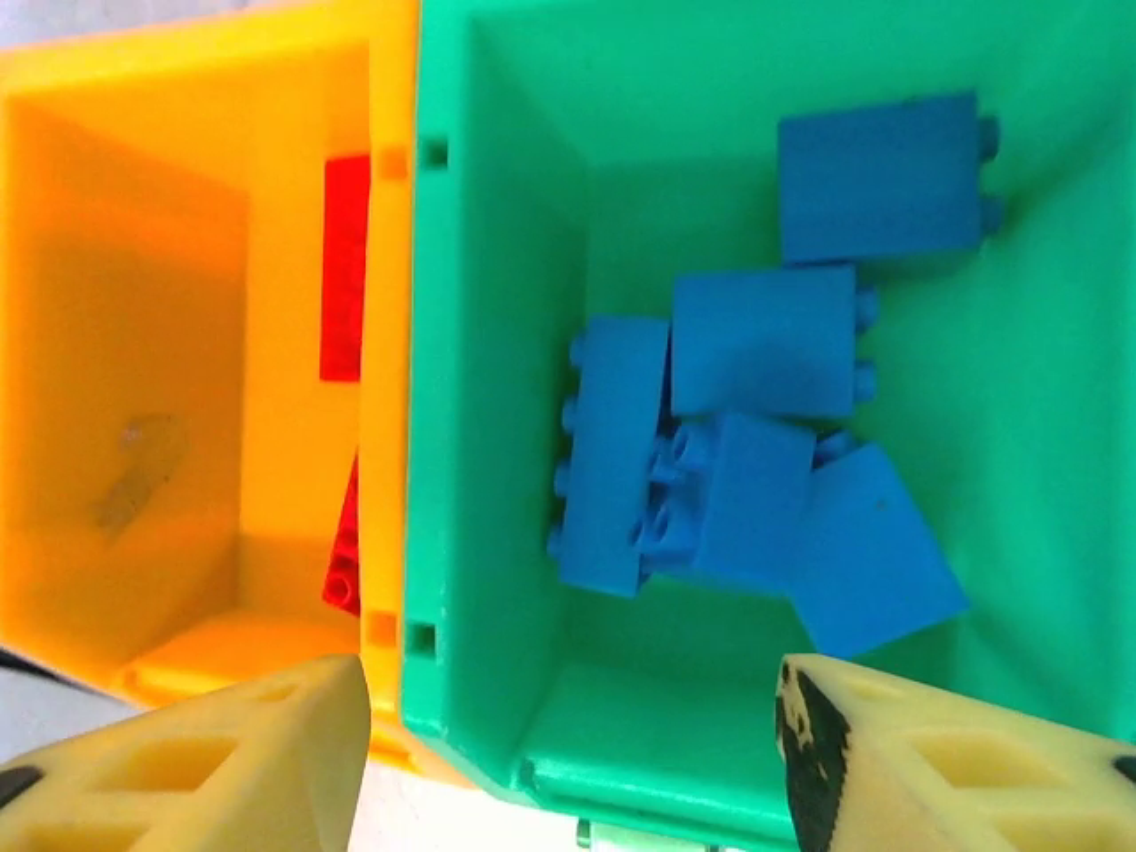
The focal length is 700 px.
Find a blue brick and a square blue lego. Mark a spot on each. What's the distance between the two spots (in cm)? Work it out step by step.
Blue brick: pixel (764, 345), depth ≈ 14.7 cm
Square blue lego: pixel (877, 181), depth ≈ 14.1 cm
Difference across the image ≈ 3.9 cm
Depth difference = 14.7 - 14.1 = 0.6 cm
Distance = √(difference across the image² + depth difference²) = √(3.9² + 0.6²) = 3.9 cm
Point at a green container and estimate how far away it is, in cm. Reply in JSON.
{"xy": [597, 158], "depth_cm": 18.1}
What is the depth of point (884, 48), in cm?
12.7
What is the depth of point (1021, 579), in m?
0.13
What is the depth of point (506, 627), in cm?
15.1
